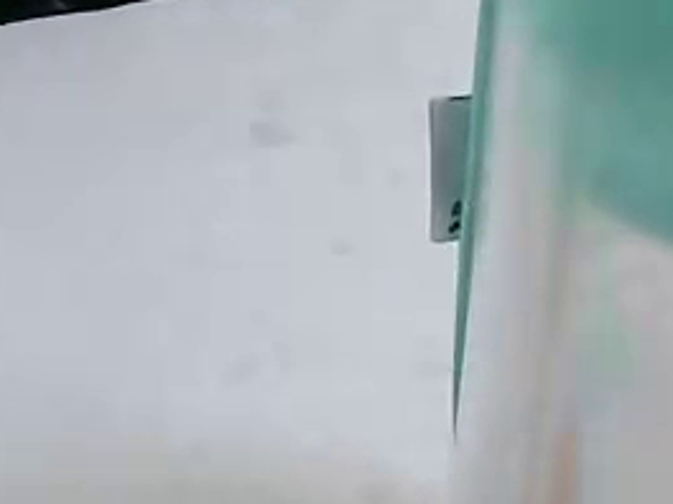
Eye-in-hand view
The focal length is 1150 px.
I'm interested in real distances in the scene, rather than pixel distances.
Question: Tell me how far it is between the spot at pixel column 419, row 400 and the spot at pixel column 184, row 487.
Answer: 6.7 cm.

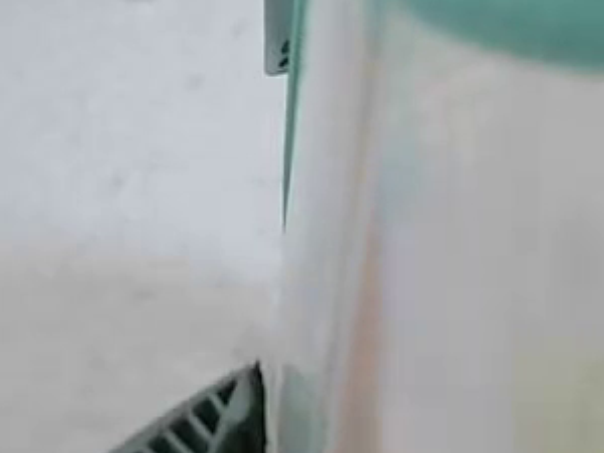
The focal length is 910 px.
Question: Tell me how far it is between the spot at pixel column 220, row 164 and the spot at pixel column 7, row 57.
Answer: 10.6 cm.

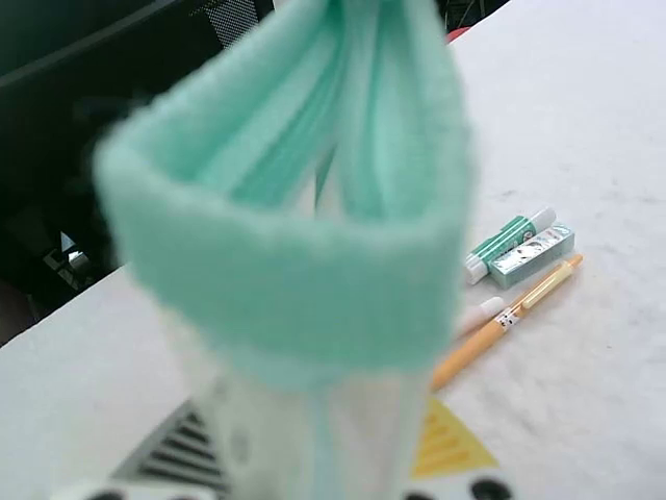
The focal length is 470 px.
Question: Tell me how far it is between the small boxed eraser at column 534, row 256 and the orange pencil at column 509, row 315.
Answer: 4.5 cm.

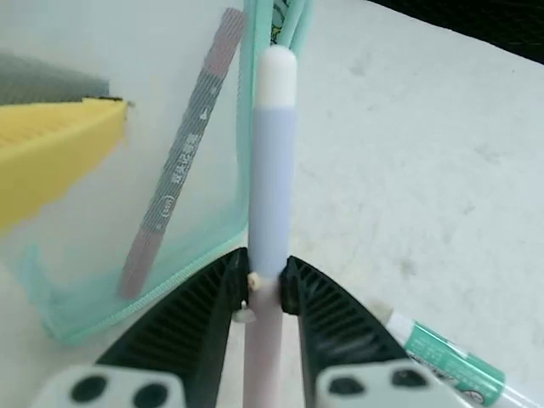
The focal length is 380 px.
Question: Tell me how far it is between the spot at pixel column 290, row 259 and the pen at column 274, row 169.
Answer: 3.1 cm.

